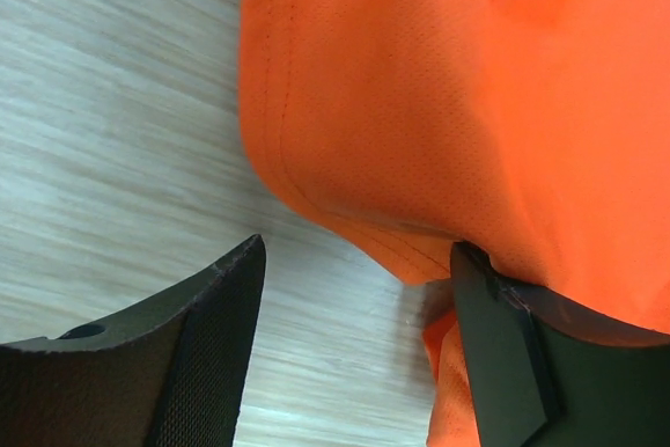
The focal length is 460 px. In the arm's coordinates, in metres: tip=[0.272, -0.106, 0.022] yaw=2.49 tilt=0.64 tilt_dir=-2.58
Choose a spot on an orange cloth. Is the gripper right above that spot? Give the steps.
Orange cloth: pixel (513, 83)
Where the gripper would land: (356, 244)
Gap right in the picture ≈ 0.053 m
Gap up in the picture ≈ 0.052 m
Picture right, in the arm's axes = (cos(yaw), sin(yaw)) = (cos(2.49), sin(2.49)) = (-0.795, 0.606)
Picture up, in the arm's axes = (-sin(yaw), cos(yaw)) = (-0.606, -0.795)
Move = gap right * picture right + gap up * picture up = 0.053 * (-0.795, 0.606) + 0.052 * (-0.606, -0.795) = (-0.074, -0.009) m
Target = tip + move = (0.272, -0.106) + (-0.074, -0.009) = (0.198, -0.115) m
Length of the move = sqrt((-0.074)^2 + (-0.009)^2) = 0.075 m
Lined up (within 0.02 m)? 0.075 >= 0.02, so no
